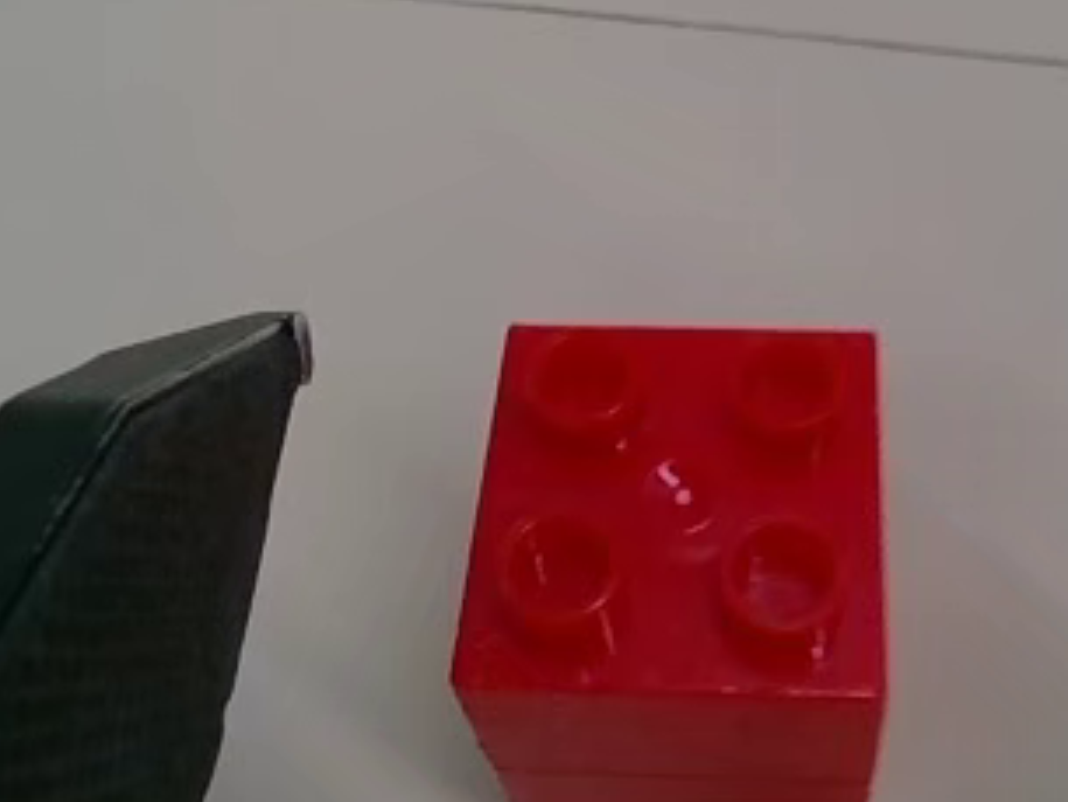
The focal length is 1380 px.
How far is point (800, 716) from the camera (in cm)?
10.0
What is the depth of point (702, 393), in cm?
11.2
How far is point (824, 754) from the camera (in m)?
0.105
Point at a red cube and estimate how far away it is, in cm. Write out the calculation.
Location: (670, 628)
Endpoints: (468, 581), (881, 587)
Span in the image = √((881 − 468)² + (587 − 581)²) = 413 px
Actual span ≈ 3.1 cm
Depth = focal length × actual span / span in the image = 1380 × 3.1 / 413 = 10.4 cm
